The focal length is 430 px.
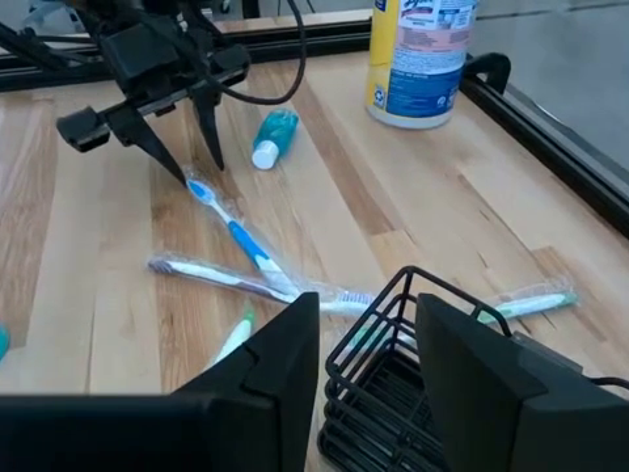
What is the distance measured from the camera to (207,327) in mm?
308

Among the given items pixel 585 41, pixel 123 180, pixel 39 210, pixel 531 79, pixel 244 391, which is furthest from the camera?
pixel 585 41

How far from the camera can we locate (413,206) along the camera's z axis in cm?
40.2

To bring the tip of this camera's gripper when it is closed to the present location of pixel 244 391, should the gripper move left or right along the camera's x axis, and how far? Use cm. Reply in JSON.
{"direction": "left", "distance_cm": 2.4}

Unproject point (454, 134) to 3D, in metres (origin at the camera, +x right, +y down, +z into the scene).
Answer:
(0.163, -0.119, 0.493)

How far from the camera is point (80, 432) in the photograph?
36 mm

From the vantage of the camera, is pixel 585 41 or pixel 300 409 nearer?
pixel 300 409

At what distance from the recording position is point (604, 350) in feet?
0.965

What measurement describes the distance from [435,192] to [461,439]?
363 millimetres

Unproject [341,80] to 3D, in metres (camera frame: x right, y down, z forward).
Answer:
(0.037, -0.213, 0.584)

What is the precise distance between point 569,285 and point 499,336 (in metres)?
0.309

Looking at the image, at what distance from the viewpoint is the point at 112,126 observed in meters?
0.376

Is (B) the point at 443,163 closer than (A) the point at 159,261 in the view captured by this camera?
No

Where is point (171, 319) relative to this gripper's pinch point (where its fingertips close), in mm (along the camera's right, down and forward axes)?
(-118, 41, 204)

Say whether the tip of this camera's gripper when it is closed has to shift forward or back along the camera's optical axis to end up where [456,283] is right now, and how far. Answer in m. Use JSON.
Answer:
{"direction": "forward", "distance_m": 0.227}

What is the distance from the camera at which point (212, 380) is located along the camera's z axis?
0.064 metres

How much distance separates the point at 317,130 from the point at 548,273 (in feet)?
0.936

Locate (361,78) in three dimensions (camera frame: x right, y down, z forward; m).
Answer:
(0.065, -0.220, 0.592)

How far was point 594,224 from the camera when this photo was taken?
38.5 cm

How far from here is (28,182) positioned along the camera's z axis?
42.2 cm

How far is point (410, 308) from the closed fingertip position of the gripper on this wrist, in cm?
22.6

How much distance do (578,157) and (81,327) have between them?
0.479 metres

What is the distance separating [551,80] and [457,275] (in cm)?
277.1

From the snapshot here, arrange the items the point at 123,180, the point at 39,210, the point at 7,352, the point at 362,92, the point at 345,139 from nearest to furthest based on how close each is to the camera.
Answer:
the point at 7,352 < the point at 39,210 < the point at 123,180 < the point at 345,139 < the point at 362,92

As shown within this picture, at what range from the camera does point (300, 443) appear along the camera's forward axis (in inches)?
3.09

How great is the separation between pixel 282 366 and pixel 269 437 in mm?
14

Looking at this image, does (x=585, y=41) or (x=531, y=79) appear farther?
(x=585, y=41)
